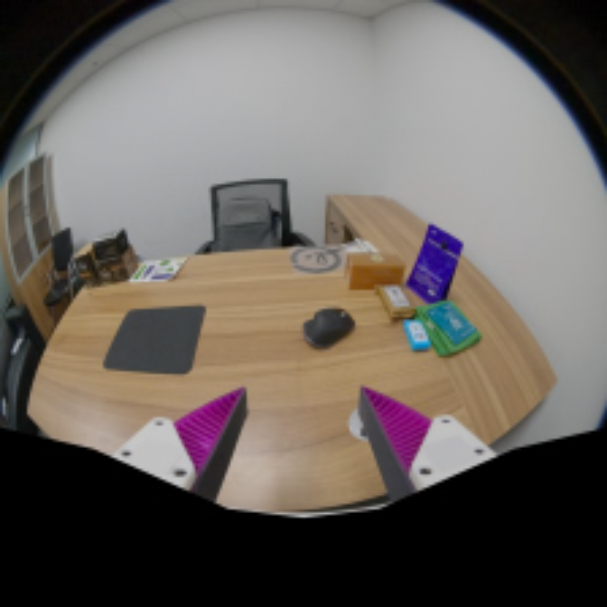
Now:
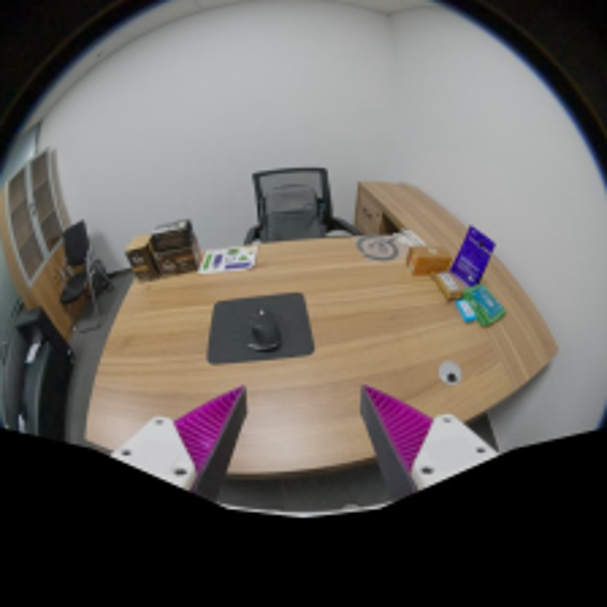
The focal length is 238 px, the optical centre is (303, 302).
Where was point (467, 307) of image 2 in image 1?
[419, 330]
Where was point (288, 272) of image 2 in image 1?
[203, 284]
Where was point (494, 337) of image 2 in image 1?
[458, 370]
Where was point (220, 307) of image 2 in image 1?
[130, 316]
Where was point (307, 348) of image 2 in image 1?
[185, 366]
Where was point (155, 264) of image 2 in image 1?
[95, 271]
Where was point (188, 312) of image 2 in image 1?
[106, 318]
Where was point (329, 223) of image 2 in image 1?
[287, 237]
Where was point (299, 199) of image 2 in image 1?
[251, 211]
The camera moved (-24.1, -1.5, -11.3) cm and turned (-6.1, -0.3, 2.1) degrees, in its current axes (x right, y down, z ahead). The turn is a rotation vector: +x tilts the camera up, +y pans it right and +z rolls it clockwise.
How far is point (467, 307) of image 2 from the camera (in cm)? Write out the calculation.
In image 1: (419, 330)
Lens distortion: too large to triangulate
Depth ≈ 60.1 cm
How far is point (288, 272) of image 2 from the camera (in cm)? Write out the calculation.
In image 1: (203, 284)
Lens distortion: too large to triangulate
Depth ≈ 74.9 cm
